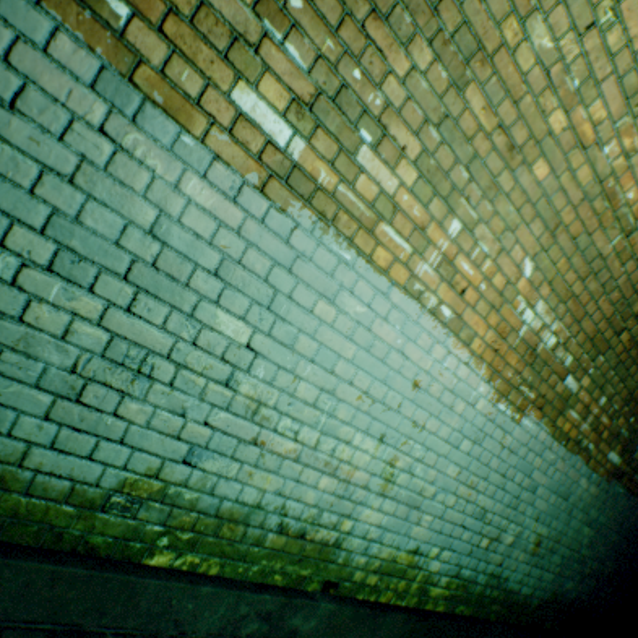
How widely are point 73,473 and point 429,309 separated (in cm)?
195

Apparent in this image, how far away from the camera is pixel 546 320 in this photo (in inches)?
147

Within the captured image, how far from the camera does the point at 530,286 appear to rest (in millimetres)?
3459

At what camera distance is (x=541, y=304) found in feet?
11.9

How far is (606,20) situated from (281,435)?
2.43m

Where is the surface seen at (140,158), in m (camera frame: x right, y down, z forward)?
(-0.60, -0.54, 1.67)

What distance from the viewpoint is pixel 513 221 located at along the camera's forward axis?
311 centimetres

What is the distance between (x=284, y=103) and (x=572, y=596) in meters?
6.05

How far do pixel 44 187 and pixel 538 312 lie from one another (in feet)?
10.2

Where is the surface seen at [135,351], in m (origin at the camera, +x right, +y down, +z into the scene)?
(-0.68, 0.12, 1.84)

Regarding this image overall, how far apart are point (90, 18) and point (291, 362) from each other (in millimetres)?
1515

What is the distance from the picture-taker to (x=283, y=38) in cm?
189

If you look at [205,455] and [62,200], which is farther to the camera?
[205,455]

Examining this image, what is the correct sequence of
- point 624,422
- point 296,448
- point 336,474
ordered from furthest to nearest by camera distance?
1. point 624,422
2. point 336,474
3. point 296,448

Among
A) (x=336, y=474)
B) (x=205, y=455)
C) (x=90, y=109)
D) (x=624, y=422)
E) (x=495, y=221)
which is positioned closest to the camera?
(x=90, y=109)

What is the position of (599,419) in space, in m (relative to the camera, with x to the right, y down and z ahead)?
(2.37, 0.88, 4.89)

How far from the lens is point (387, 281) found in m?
2.64

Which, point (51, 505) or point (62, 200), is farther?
point (51, 505)

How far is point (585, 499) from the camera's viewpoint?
208 inches

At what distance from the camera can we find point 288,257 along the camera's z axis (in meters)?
2.19

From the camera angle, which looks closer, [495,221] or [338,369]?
[338,369]

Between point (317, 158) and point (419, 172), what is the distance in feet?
2.01

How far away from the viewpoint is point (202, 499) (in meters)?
2.23
